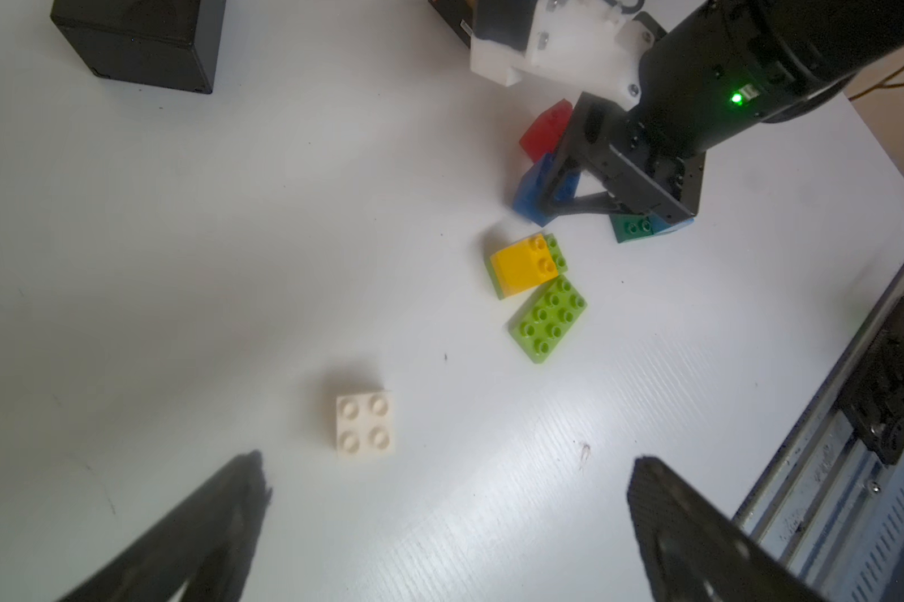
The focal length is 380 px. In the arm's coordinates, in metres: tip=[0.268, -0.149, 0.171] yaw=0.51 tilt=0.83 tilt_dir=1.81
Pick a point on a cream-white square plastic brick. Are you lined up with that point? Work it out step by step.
Cream-white square plastic brick: pixel (364, 431)
Spot straight below the gripper: (384, 432)
Gap right in the image ~ -0.011 m
Gap up in the image ~ 0.001 m
Image right, in the arm's axes = (cos(yaw), sin(yaw)) = (cos(0.51), sin(0.51)) = (0.873, 0.488)
Image up, in the arm's axes = (-sin(yaw), cos(yaw)) = (-0.488, 0.873)
Move = gap right * image right + gap up * image up = -0.011 * (0.873, 0.488) + 0.001 * (-0.488, 0.873) = (-0.010, -0.004) m
New position = tip + move = (0.268, -0.149) + (-0.010, -0.004) = (0.258, -0.153) m
Length of the move = sqrt((-0.010)**2 + (-0.004)**2) = 0.011 m
Lined up (within 0.02 m)? 0.011 < 0.02, so yes
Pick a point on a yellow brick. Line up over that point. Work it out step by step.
Yellow brick: pixel (522, 266)
Spot straight below the gripper: (384, 432)
Gap right in the image ~ 0.093 m
Gap up in the image ~ 0.098 m
Image right, in the arm's axes = (cos(yaw), sin(yaw)) = (cos(0.51), sin(0.51)) = (0.873, 0.488)
Image up, in the arm's axes = (-sin(yaw), cos(yaw)) = (-0.488, 0.873)
Move = gap right * image right + gap up * image up = 0.093 * (0.873, 0.488) + 0.098 * (-0.488, 0.873) = (0.033, 0.131) m
New position = tip + move = (0.268, -0.149) + (0.033, 0.131) = (0.301, -0.018) m
Length of the move = sqrt(0.033**2 + 0.131**2) = 0.135 m
Lined up before moving (within 0.02 m)? 0.135 >= 0.02, so no
